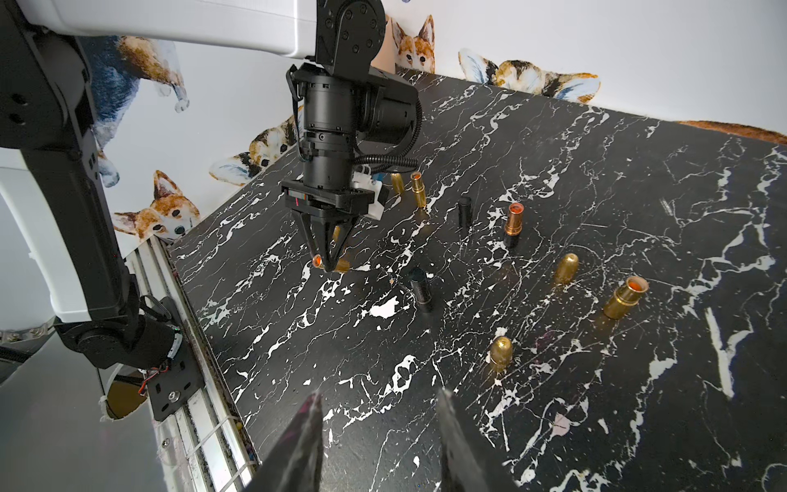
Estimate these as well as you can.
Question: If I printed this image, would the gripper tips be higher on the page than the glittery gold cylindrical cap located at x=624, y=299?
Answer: No.

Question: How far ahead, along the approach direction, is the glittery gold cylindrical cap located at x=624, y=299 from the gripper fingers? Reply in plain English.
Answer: 16.0 cm or so.

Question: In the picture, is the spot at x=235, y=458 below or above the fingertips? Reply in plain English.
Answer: In the picture, the spot at x=235, y=458 is below the fingertips.

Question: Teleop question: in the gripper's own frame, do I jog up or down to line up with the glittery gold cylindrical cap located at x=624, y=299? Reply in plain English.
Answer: Go down.

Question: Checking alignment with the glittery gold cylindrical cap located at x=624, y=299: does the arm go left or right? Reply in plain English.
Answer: Easy: right.

